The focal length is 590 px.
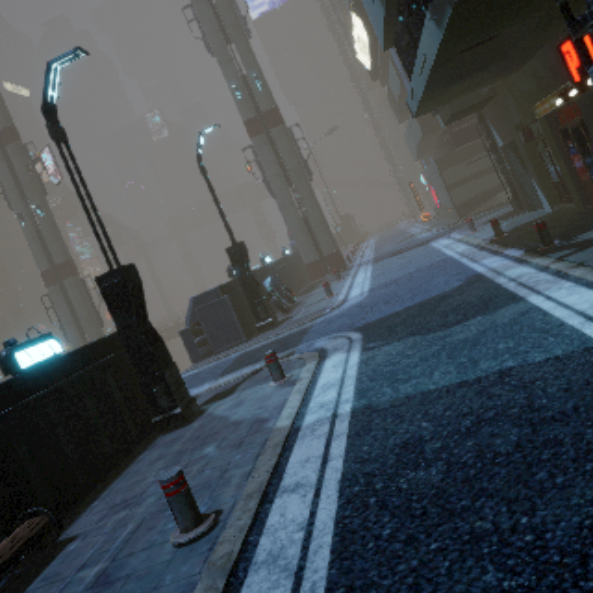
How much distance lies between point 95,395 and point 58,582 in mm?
4102

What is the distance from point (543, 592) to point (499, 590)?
0.24m

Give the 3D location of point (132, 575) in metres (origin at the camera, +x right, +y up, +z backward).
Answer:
(-1.45, -2.44, -5.46)

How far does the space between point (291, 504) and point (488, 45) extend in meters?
10.9

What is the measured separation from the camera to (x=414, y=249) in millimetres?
26585

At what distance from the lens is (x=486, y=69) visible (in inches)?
500

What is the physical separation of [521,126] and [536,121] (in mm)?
1191

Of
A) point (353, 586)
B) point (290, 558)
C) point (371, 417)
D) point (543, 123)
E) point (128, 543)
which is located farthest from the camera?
point (543, 123)

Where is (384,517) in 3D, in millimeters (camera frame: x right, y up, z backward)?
(647, -1610, -4525)

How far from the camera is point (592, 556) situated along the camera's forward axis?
321cm

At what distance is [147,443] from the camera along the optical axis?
10546 millimetres

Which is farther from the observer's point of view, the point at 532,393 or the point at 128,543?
the point at 128,543

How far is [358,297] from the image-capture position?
1805cm

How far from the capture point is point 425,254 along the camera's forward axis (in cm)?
2205

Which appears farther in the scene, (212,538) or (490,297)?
(490,297)

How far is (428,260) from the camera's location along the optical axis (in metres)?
19.7

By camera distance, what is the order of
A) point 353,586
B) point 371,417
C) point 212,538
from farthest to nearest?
point 371,417 > point 212,538 > point 353,586

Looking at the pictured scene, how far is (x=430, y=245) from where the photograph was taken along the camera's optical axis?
2485 cm

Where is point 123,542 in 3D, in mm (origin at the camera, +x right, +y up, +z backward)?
(-1799, -2517, -6366)

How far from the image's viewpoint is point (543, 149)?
57.0 feet

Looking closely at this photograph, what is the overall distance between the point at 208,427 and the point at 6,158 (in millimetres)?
32470

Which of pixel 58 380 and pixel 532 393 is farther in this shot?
pixel 58 380

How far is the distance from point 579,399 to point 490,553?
198 centimetres
